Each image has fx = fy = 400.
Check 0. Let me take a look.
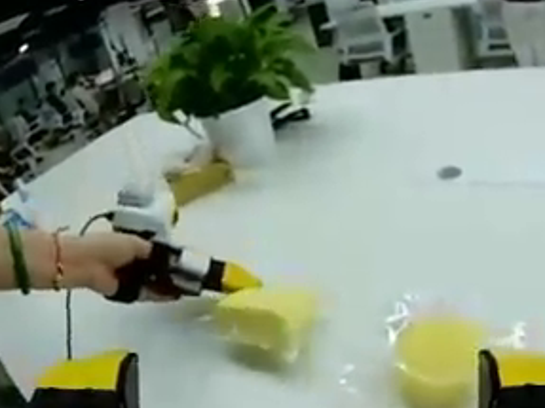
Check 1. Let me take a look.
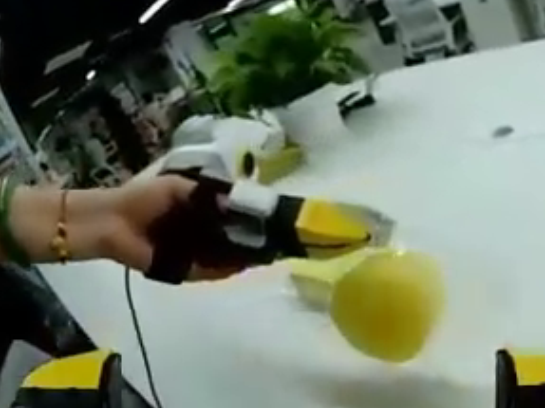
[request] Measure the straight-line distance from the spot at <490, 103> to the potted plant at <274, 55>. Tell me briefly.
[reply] The distance is about 17.7 in.
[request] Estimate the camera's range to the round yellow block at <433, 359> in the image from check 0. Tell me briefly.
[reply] I'd estimate 11.0 in.
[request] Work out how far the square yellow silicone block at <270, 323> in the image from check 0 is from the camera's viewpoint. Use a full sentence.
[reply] The camera is 14.7 in from the square yellow silicone block at <270, 323> in the image from check 0.
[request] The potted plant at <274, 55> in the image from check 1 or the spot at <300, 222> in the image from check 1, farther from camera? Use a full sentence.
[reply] I think the potted plant at <274, 55> in the image from check 1.
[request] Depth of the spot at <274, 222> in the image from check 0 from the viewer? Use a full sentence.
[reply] The spot at <274, 222> in the image from check 0 sits about 24.4 in away.
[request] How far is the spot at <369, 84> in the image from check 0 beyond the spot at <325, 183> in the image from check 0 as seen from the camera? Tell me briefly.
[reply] 18.8 in, approximately.
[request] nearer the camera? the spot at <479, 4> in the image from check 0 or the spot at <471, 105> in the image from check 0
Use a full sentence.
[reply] The spot at <471, 105> in the image from check 0 is nearer the lens.
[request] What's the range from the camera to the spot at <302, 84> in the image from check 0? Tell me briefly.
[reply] Depth: 33.6 in.
